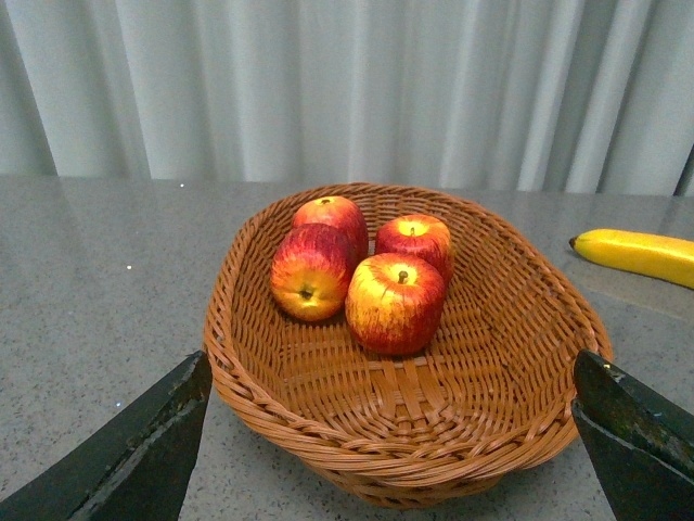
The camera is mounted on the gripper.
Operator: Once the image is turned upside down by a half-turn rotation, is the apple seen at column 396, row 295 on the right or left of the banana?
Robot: Right.
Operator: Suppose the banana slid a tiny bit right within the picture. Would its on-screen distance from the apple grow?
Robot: Yes.
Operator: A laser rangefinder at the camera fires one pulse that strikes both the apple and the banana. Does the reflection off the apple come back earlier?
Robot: Yes.
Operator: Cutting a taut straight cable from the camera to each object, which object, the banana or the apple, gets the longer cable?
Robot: The banana.
